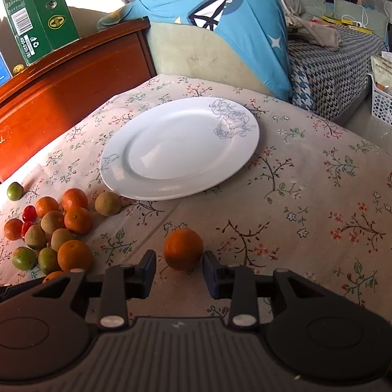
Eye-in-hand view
- Is the lone orange at x=182, y=248 out past 8.2 centimetres from the camera?
- yep
- Is point x=111, y=235 out past 10 centimetres from the camera?
- yep
- Is the white plate at x=180, y=148 out past 12 centimetres from the camera?
- yep
- Is point x=159, y=214 out past 49 centimetres from the camera?
- nope
- Is point x=35, y=72 out past 21 centimetres from the camera?
- yep
- Is point x=344, y=153 out past 50 centimetres from the camera?
- nope
